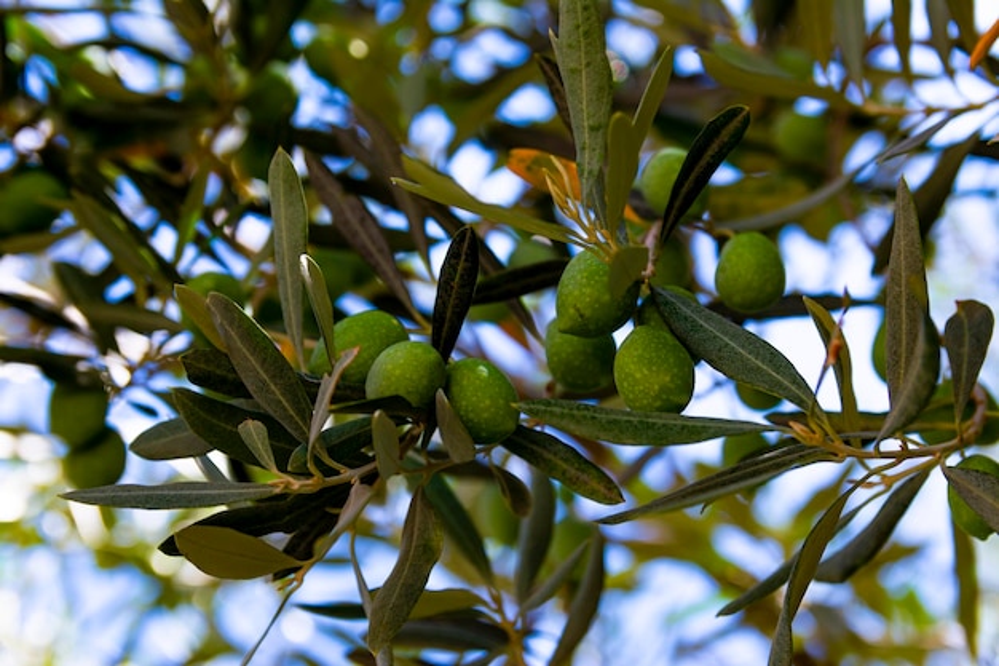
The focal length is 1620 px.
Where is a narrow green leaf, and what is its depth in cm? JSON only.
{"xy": [632, 424], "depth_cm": 34.8}
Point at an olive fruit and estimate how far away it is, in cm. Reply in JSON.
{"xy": [363, 337], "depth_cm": 37.8}
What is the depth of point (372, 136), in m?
0.457
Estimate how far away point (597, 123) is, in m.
0.360
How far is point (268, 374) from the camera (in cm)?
35.3
